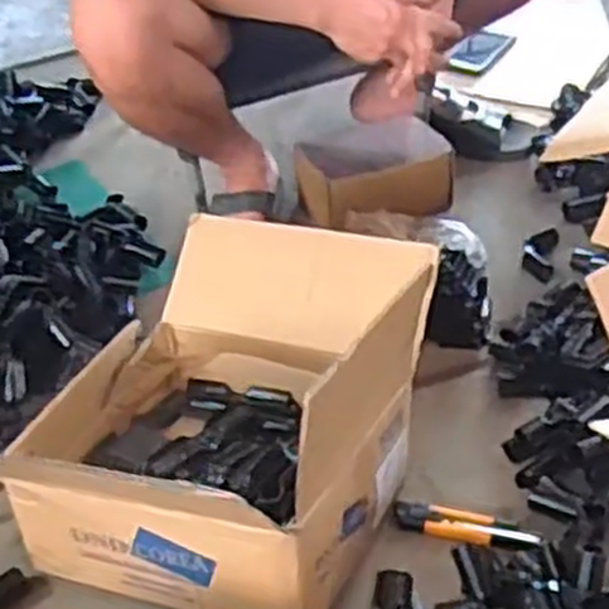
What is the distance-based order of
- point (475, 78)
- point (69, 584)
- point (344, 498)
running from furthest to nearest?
point (475, 78), point (69, 584), point (344, 498)

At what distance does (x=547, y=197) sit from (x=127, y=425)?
76.1 cm

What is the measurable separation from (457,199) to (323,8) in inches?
16.69

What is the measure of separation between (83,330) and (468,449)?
492 millimetres

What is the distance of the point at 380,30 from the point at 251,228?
29.1 cm

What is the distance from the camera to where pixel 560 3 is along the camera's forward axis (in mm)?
2097

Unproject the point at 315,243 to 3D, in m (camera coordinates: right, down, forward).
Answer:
(0.013, -0.070, 1.177)

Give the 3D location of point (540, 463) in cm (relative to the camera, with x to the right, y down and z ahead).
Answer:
(26.0, 17.5, 109.9)

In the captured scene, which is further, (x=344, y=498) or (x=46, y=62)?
(x=46, y=62)

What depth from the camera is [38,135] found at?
171.3 cm

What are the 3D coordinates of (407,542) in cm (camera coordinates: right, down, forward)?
(10.8, 25.0, 103.8)

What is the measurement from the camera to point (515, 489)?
3.560 ft

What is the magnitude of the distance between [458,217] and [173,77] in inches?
19.31

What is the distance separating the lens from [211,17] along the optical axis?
1219mm

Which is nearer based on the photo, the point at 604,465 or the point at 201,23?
the point at 604,465

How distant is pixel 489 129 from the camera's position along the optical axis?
163.2 centimetres

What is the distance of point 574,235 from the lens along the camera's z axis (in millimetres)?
1435

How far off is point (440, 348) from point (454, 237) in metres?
0.233

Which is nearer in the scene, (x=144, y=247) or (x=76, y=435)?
(x=76, y=435)

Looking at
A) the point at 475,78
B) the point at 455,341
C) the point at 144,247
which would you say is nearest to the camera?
the point at 455,341

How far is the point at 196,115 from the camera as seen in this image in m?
1.300

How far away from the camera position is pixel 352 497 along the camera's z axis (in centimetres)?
93.4

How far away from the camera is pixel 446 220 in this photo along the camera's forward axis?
1482mm
